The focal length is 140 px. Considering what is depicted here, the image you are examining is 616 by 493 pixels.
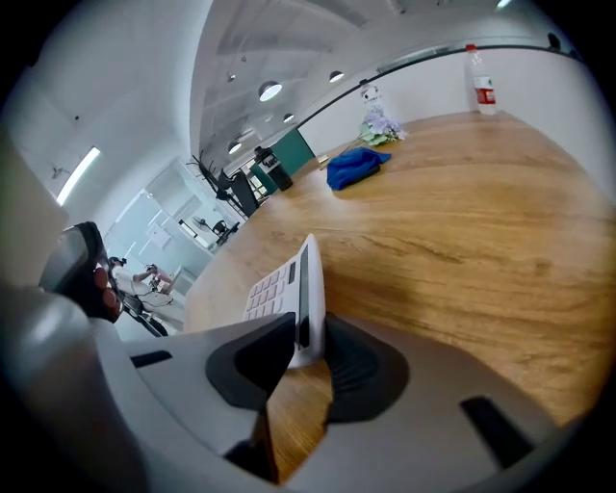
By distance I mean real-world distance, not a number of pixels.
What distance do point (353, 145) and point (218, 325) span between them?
28.52 inches

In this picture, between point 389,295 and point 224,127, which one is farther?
point 224,127

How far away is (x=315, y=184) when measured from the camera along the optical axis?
0.43 metres

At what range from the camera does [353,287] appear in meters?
0.14

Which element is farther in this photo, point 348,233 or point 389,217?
point 348,233

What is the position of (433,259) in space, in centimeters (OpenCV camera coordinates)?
(11.2, 1.4, 10.8)

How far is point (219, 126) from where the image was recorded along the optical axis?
10.911 ft

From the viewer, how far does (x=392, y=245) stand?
0.14 metres

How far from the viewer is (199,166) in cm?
158.9

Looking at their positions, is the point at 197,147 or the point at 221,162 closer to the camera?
the point at 197,147

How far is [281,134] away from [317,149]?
562.2cm

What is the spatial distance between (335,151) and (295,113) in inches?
246.97

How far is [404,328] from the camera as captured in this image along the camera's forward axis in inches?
3.50

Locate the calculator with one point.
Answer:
(281, 285)

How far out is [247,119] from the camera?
391.2cm

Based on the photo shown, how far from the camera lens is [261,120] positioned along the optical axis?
421.9cm

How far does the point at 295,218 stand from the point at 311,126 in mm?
670

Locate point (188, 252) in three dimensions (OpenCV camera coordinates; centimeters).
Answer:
(-265.0, 20.3, 263.5)
